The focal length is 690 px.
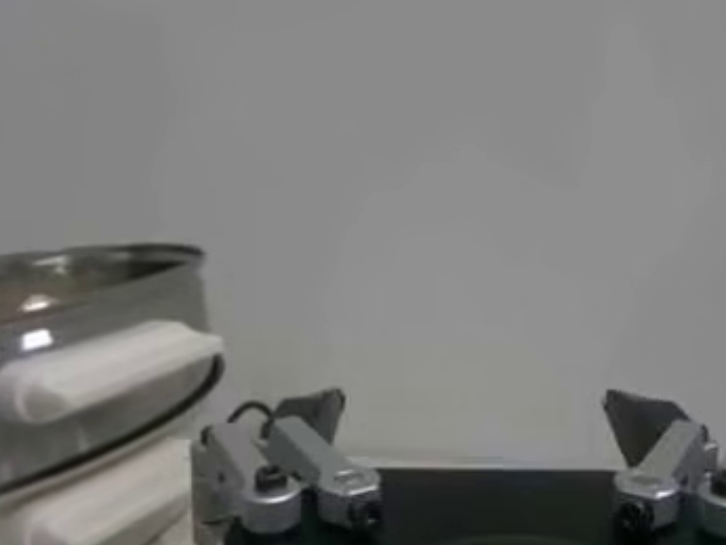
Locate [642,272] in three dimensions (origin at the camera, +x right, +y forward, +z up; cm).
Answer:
(21.5, 50.8, 0.0)

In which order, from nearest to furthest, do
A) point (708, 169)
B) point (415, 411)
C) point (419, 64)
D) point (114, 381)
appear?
point (114, 381) < point (708, 169) < point (419, 64) < point (415, 411)

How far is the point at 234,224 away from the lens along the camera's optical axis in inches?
25.83

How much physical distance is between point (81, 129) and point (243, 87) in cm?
19.6

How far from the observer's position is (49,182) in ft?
2.447

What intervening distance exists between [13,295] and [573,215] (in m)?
0.414

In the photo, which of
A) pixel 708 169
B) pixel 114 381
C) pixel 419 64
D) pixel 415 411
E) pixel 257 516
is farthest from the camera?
pixel 415 411

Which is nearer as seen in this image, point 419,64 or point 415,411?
point 419,64

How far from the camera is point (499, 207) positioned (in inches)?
21.43

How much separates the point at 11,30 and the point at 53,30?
0.189 feet

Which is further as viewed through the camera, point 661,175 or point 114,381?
point 661,175

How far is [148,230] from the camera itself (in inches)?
27.59

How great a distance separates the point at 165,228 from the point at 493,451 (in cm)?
37.4

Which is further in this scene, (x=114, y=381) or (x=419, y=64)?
(x=419, y=64)

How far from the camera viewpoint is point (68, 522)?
29.1 cm

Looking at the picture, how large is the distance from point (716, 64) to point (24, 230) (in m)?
0.691

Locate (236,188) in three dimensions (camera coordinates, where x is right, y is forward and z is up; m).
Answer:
(-0.113, 0.648, 0.078)

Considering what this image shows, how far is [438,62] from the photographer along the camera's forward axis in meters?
0.543

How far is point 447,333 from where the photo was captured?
58.8 cm

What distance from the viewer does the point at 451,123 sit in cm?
54.8

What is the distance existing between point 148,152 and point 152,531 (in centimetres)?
41.9

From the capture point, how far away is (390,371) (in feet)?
2.029

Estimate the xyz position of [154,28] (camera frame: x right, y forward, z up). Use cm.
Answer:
(-19.2, 65.6, 22.8)
